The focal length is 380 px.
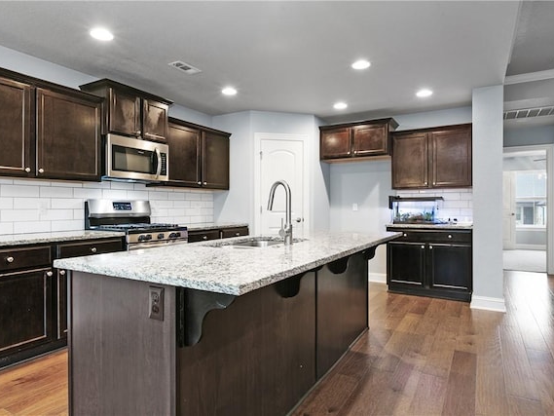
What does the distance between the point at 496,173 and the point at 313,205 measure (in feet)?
7.31

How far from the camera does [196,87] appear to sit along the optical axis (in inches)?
162

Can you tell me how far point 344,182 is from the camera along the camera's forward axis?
5.87 m

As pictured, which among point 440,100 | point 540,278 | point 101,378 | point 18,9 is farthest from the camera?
point 540,278

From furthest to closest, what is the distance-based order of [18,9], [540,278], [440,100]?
[540,278] > [440,100] > [18,9]

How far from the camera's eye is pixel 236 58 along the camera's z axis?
3.36 metres

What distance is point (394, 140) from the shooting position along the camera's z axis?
5161mm

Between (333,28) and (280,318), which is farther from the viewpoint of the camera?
(333,28)

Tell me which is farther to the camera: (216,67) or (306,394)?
(216,67)

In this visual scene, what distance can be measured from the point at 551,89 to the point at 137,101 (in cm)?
452

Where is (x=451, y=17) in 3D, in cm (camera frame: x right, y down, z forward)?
(120, -131, 266)

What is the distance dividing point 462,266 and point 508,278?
215 cm

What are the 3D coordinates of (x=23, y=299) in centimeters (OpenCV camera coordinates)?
(-179, 65, 266)

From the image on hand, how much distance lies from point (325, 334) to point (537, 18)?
301 centimetres

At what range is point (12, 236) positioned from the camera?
116 inches

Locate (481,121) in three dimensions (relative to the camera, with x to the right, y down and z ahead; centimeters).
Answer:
(224, -95, 423)

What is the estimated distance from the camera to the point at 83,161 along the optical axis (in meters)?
3.33

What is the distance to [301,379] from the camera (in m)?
2.21

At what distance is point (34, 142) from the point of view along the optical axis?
9.71 ft

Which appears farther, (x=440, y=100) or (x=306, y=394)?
(x=440, y=100)

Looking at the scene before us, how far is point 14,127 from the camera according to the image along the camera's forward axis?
283cm

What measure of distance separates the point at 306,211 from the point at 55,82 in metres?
3.30

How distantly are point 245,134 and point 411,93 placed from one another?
2143mm
